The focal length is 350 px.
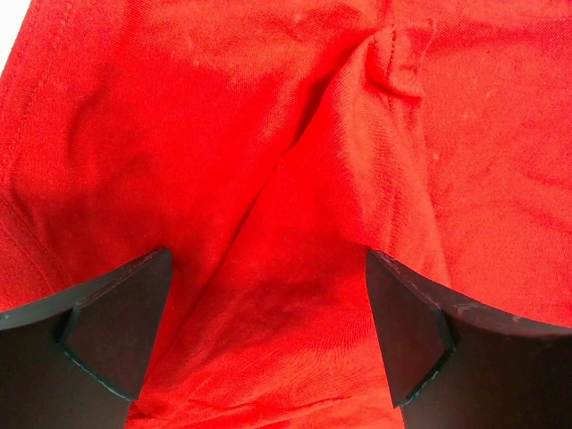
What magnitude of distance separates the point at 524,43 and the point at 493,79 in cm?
1.9

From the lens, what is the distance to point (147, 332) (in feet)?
0.409

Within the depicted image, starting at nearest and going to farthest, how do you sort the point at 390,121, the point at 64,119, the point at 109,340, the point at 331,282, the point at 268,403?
the point at 109,340 < the point at 64,119 < the point at 390,121 < the point at 331,282 < the point at 268,403

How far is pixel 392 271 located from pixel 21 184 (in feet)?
0.432

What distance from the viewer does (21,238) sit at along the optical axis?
130mm

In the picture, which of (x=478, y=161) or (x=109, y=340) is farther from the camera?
(x=478, y=161)

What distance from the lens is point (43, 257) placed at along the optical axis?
0.135 metres

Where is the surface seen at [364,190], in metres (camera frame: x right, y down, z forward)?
(0.034, -0.011, 0.140)

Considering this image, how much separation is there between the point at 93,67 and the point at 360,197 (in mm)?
106

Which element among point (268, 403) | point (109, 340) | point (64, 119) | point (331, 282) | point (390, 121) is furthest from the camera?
point (268, 403)

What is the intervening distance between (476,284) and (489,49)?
0.130 metres

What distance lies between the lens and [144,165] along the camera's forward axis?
5.15 inches

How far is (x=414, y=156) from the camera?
0.503 ft

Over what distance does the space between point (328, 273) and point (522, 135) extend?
12.0 cm

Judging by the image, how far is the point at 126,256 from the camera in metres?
0.144

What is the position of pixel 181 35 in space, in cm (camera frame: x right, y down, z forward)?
(-3.3, -6.2, 11.8)

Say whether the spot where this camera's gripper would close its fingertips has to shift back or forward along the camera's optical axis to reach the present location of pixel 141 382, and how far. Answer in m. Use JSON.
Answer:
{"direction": "back", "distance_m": 0.029}

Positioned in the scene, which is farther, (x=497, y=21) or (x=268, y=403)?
(x=268, y=403)

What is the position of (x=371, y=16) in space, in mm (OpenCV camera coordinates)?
(35, -76, 130)

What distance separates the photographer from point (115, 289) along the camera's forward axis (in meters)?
0.102

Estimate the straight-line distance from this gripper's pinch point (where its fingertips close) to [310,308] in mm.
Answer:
38

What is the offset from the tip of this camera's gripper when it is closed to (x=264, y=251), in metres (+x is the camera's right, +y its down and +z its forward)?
(-0.001, -0.002, 0.003)

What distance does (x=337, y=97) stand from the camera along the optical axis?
12.7 cm

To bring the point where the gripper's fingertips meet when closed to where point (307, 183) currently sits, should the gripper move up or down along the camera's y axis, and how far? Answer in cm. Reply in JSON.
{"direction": "up", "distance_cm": 3.0}

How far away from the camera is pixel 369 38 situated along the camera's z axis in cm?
12.5

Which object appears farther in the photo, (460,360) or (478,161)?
(478,161)

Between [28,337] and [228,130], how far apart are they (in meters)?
0.091
